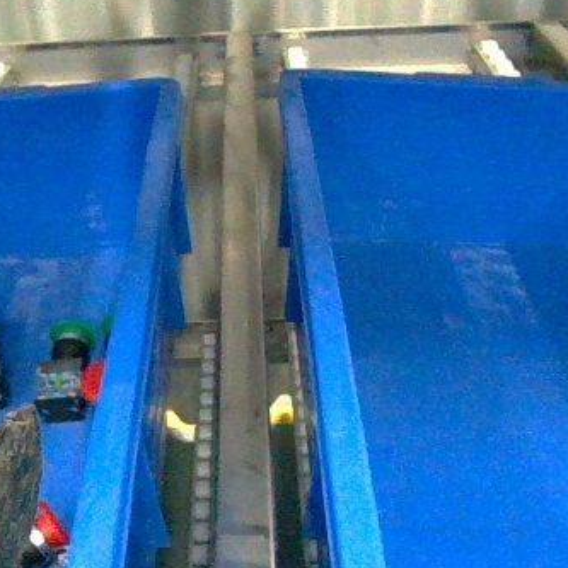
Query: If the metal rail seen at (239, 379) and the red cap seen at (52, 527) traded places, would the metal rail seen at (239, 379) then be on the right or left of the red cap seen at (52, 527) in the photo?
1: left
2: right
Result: 1
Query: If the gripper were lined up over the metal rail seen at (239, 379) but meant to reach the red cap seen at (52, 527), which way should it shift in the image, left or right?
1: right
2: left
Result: 2
